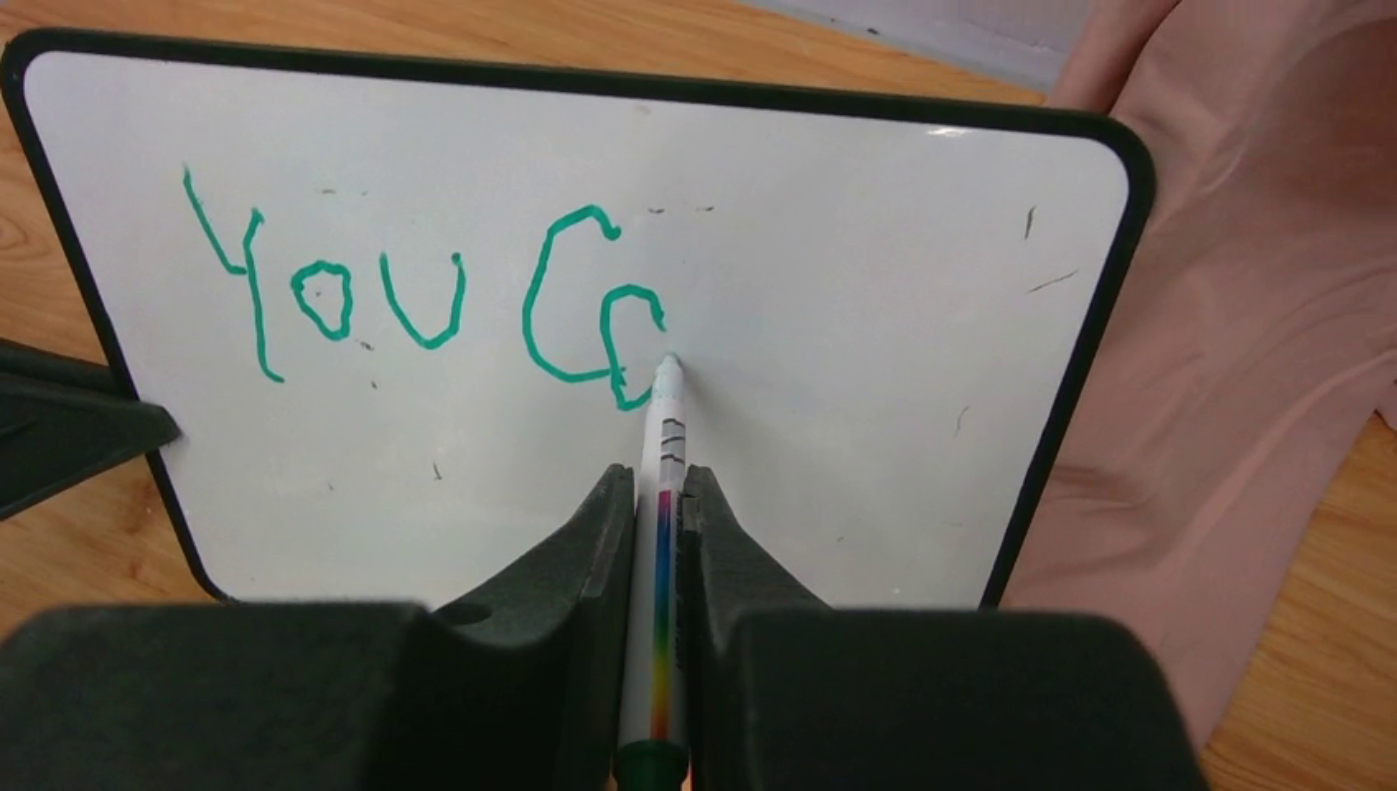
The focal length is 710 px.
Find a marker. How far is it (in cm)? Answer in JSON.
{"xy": [653, 745], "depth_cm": 8.3}
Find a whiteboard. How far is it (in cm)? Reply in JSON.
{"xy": [491, 218], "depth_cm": 18.9}
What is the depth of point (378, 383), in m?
0.219
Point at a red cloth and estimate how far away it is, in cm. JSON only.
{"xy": [1239, 383], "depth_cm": 27.1}
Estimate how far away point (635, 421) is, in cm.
21.1
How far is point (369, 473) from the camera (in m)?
0.236
